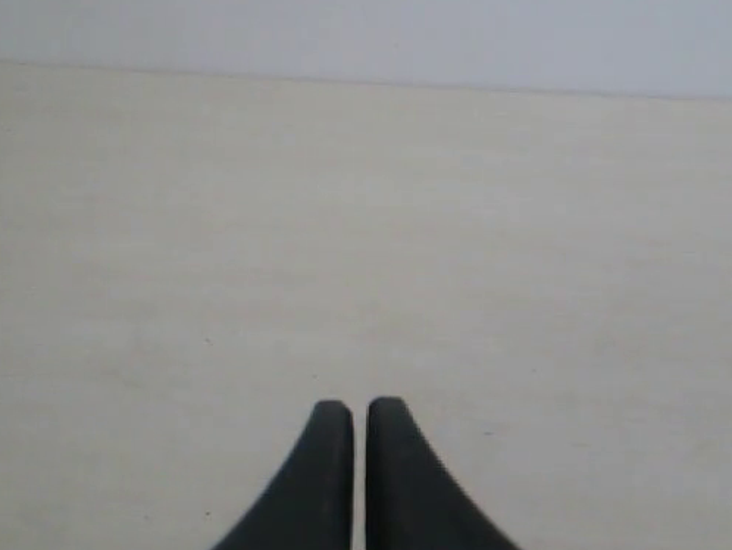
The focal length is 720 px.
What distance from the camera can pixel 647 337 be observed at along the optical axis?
399 millimetres

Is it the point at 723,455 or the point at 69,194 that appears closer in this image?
the point at 723,455

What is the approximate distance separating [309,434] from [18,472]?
0.266 metres

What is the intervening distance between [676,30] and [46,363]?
548 millimetres

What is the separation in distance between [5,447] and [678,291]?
36.6 cm

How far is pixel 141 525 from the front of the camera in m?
0.300

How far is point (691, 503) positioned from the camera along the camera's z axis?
1.038 feet

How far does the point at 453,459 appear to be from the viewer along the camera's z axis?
332mm

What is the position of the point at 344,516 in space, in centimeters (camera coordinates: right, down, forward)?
(-0.2, 2.8, 8.5)

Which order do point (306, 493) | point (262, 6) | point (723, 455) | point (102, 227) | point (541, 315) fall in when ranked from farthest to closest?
point (262, 6)
point (102, 227)
point (541, 315)
point (723, 455)
point (306, 493)

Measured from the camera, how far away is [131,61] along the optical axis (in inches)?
26.24

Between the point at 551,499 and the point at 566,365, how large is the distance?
3.32 inches

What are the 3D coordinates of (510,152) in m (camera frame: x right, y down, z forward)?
(0.113, -0.096, 0.565)

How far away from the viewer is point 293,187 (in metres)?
0.512

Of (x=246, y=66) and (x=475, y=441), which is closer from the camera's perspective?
(x=475, y=441)

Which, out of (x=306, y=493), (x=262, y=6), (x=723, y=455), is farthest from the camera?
(x=262, y=6)

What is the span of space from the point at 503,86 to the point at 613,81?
0.096 metres

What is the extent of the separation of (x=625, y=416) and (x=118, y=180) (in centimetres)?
36.5

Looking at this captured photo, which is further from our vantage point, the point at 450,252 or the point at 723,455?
the point at 450,252

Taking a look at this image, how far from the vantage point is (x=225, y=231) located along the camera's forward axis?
0.466 m

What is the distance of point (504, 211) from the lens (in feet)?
1.625

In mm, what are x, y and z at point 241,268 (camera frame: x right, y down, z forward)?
(-75, -4, 436)

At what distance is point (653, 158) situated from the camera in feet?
1.843
